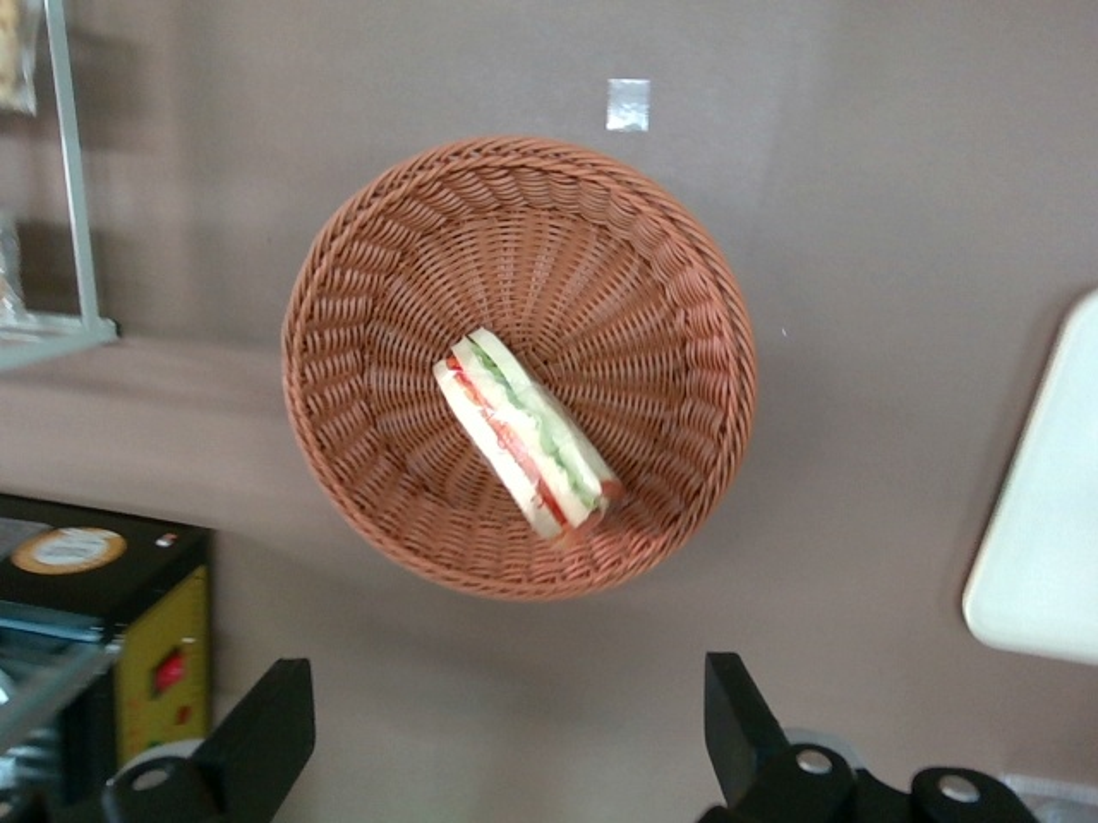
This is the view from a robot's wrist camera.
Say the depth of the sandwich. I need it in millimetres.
about 367 millimetres

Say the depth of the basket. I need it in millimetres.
about 429 millimetres

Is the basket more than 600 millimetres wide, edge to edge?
no

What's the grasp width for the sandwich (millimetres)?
about 53 millimetres

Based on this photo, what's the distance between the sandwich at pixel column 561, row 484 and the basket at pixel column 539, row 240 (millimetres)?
about 164 millimetres

